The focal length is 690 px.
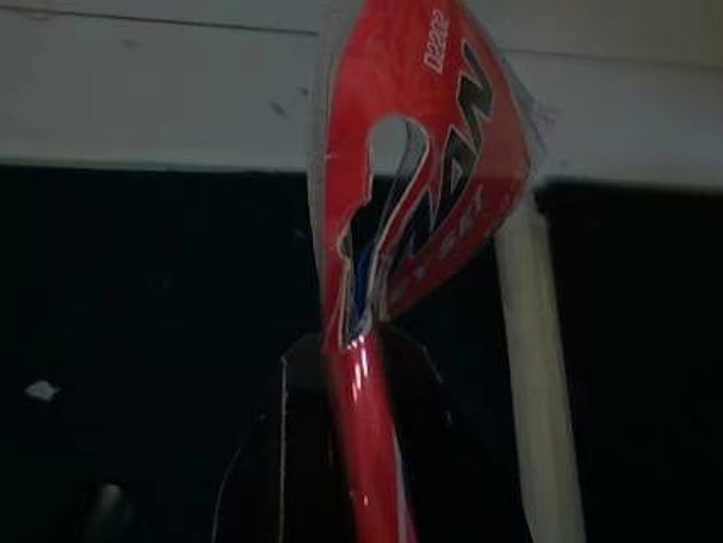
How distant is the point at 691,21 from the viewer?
945mm

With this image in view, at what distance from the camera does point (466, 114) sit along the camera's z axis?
0.115 metres

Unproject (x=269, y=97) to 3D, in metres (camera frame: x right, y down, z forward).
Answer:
(-0.109, -0.204, 0.798)

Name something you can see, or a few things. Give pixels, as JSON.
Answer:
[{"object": "red printed wrapper", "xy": [422, 140]}]

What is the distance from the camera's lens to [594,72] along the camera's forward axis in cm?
89.3

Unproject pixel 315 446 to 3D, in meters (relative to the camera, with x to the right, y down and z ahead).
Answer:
(-0.005, 0.018, 0.072)

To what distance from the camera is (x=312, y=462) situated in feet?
0.234

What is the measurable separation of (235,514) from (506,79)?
96mm

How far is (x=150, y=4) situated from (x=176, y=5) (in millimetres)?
31

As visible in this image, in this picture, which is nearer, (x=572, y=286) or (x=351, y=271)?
(x=351, y=271)

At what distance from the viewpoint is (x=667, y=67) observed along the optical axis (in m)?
0.918

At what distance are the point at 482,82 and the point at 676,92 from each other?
2.940 feet

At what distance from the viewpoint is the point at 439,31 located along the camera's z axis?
0.373ft

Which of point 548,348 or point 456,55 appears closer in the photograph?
point 456,55

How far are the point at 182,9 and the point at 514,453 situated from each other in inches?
24.84

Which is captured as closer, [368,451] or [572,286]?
[368,451]

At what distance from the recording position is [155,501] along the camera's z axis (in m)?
0.623

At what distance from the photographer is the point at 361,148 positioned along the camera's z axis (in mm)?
91
